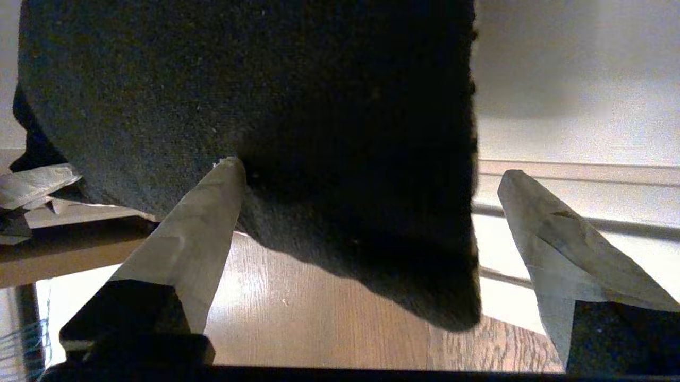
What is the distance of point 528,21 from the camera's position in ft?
0.653

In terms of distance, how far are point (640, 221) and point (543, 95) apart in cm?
9.0

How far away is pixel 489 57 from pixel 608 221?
123 millimetres

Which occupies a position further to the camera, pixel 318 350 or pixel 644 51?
pixel 318 350

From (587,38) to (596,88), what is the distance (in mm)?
27

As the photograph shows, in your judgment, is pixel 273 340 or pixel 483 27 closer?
pixel 483 27

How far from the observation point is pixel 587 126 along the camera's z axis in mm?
192

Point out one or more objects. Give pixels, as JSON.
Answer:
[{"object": "garment", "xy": [372, 238]}]

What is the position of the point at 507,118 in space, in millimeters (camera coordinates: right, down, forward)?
(107, -48, 218)

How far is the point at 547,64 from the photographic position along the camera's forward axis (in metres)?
0.198

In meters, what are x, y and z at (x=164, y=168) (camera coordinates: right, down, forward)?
(-0.105, -0.014, 0.202)

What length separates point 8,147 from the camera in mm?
461

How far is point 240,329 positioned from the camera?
0.619 metres

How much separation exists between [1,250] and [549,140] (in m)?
0.809

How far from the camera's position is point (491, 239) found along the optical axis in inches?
8.78

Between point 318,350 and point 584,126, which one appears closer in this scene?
point 584,126

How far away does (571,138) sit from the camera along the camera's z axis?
0.199 meters

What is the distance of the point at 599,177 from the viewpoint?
19.7 centimetres
